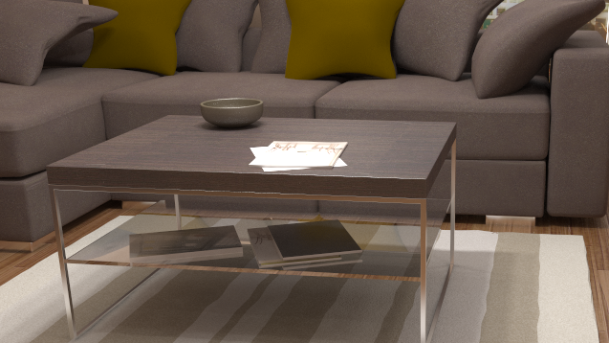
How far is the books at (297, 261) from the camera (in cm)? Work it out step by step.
Endpoints: (258, 264), (349, 259)
Actual span ≈ 28.9 cm
Span in the image = √((349 - 258)² + (264 - 259)²) = 91 px
Focal length ≈ 850 px
Distance from the camera = focal length × actual span / span in the image = 850 × 28.9 / 91 = 269.9 cm
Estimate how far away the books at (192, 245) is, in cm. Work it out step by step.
Endpoints: (129, 251), (240, 241)
Actual span ≈ 35.2 cm
Span in the image = √((240 - 129)² + (251 - 241)²) = 111 px
Distance from the camera = focal length × actual span / span in the image = 850 × 35.2 / 111 = 269.5 cm
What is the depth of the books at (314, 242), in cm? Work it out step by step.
Endpoints: (267, 227), (360, 251)
Actual span ≈ 30.5 cm
Span in the image = √((360 - 267)² + (251 - 227)²) = 96 px
Distance from the camera = focal length × actual span / span in the image = 850 × 30.5 / 96 = 270.1 cm
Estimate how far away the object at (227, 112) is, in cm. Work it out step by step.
Endpoints: (200, 112), (262, 112)
Actual span ≈ 22.3 cm
Span in the image = 262 - 200 = 62 px
Distance from the camera = focal length × actual span / span in the image = 850 × 22.3 / 62 = 305.7 cm
